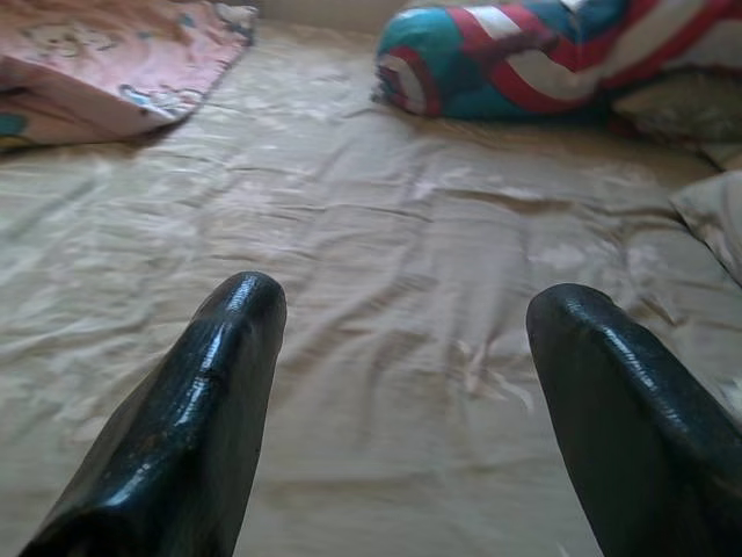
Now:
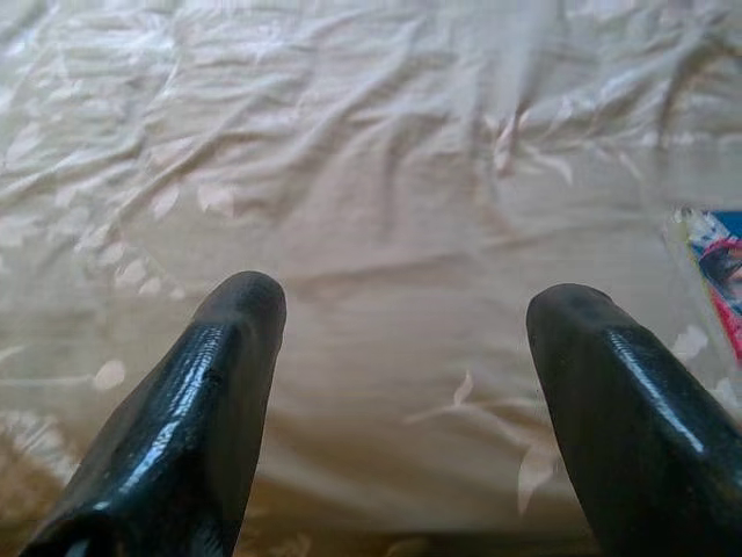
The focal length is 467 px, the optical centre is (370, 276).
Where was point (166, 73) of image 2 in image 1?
[183, 257]
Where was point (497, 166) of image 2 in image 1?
[468, 389]
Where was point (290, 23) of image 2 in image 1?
[300, 232]
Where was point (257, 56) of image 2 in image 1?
[268, 256]
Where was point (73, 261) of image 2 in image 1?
[50, 431]
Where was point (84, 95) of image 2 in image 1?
[105, 267]
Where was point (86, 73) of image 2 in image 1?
[113, 248]
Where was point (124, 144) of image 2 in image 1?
[131, 318]
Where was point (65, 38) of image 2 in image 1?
[103, 215]
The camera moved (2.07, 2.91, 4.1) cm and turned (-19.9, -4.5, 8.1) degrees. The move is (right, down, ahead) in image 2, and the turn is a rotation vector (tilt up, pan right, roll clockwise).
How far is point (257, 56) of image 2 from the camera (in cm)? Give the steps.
Match in image 1: (268, 256)
Lens distortion: small
Corrected for the turn = (268, 256) rotated by (19.9, 4.5, -8.1) degrees = (286, 100)
Disparity in y = 100 - 56 = 44 px
Pixels from centre = 100 - 276 = -176 px
Depth = (focal length * move down - pixels from centre * move ahead) / disparity = (467 * 2.91 - (-176) * 4.1) / 44 = (1358.97 - (-721.6)) / 44 = 2080.57 / 44 = 47.3 cm
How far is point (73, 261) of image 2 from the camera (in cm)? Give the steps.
Match in image 1: (50, 431)
Lens distortion: small
Corrected for the turn = (50, 431) rotated by (19.9, 4.5, -8.1) degrees = (130, 297)
Disparity in x = 130 - 73 = 57 px
Pixels from centre = 130 - 370 = -240 px
Depth = (focal length * move right - pixels from centre * move ahead) / disparity = (467 * 2.07 - (-240) * 4.1) / 57 = (966.69 - (-984)) / 57 = 1950.69 / 57 = 34.2 cm
